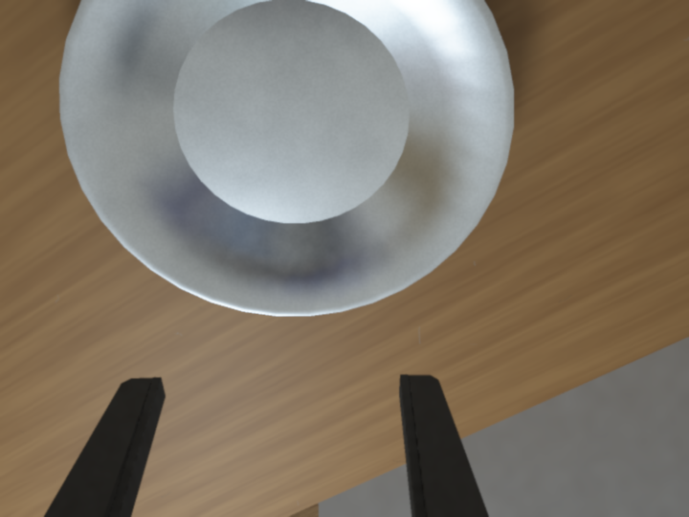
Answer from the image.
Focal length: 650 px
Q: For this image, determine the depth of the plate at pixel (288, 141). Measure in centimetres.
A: 23.2
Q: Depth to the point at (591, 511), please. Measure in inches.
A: 23.9
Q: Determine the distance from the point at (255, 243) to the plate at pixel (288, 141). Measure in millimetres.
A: 42
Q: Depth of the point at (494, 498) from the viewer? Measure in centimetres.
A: 67.4
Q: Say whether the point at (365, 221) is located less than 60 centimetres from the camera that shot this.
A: Yes.
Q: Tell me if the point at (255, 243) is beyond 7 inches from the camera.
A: Yes.
